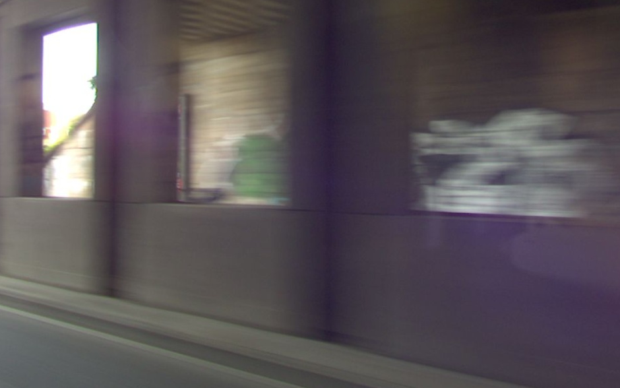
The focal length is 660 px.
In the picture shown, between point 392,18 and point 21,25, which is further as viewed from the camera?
point 21,25

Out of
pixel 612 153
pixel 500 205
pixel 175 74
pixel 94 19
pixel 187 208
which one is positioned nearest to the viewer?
pixel 500 205

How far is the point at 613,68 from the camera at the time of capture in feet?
32.7

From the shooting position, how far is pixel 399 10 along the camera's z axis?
497 centimetres

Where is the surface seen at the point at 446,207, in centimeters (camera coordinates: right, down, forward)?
(99, 9, 481)

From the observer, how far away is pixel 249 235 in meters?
6.02

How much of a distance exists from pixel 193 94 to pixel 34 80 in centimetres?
316

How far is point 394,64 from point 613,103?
630 cm

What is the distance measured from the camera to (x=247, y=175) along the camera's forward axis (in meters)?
11.1

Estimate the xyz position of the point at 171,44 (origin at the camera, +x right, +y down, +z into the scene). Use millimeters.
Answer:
(-1492, -1567, 6984)

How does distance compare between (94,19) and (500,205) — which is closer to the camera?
(500,205)

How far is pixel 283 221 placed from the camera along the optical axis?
19.1 feet

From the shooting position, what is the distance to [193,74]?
7.22m

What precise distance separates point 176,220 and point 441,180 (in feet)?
9.41

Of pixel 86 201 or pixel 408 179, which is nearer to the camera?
pixel 408 179

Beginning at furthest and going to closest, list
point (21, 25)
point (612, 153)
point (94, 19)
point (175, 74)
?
1. point (612, 153)
2. point (21, 25)
3. point (94, 19)
4. point (175, 74)

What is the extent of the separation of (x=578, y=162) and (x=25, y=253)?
26.9ft

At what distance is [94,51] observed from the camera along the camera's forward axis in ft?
24.9

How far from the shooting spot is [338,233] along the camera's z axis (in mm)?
5550

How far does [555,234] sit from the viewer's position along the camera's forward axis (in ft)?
14.3

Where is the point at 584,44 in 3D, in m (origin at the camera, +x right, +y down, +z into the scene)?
(4.20, -2.24, 10.21)

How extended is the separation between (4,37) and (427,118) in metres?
6.72

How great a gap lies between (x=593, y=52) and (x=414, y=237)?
672cm
